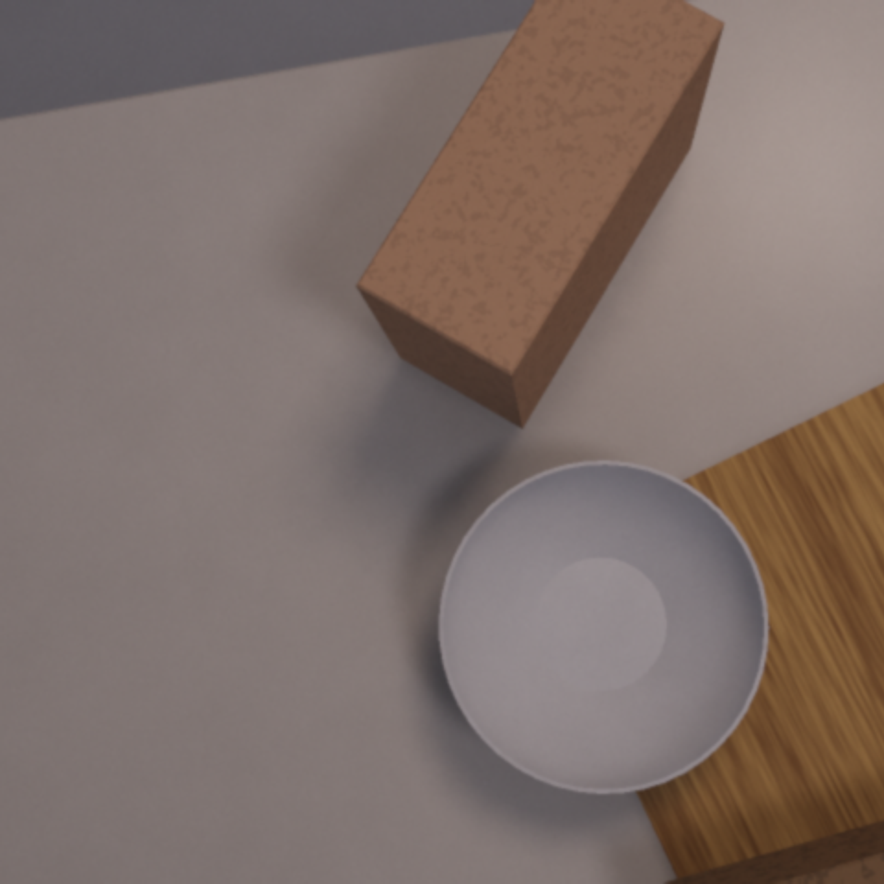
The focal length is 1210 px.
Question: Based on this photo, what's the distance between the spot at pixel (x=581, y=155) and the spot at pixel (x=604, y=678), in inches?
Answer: 6.5 inches

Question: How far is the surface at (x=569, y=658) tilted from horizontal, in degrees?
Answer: 0 deg

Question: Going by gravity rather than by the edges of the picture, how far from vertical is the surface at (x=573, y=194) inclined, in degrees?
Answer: 90 deg

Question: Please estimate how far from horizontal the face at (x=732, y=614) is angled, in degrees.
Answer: 48 deg

